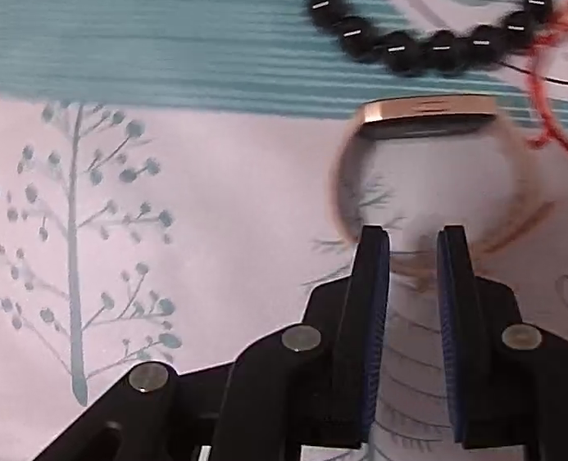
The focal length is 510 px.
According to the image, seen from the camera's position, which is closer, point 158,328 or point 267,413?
point 267,413

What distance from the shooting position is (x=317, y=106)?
0.553ft

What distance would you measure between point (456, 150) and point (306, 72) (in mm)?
59

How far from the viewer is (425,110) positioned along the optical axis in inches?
5.59

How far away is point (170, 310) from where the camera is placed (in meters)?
0.168

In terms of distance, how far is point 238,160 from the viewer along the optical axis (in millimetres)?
169

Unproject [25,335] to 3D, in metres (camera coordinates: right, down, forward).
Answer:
(-0.099, 0.044, 0.171)

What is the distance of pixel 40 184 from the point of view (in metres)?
0.175

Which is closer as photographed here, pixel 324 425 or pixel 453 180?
pixel 324 425

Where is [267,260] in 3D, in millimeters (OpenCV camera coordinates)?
(-6, 10, 166)

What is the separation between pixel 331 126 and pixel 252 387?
0.362 ft

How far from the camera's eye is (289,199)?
0.548 ft

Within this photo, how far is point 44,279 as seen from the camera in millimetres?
172

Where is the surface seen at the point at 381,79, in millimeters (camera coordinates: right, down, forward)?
(34, -53, 167)

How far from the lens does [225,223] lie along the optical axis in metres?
0.168

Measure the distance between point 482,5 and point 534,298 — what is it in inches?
4.44

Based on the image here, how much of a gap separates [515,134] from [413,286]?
0.201 ft

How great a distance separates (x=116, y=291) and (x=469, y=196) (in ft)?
0.413

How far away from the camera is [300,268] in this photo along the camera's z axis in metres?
0.165

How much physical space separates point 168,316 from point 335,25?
0.374ft

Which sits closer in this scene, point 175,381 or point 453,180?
point 175,381
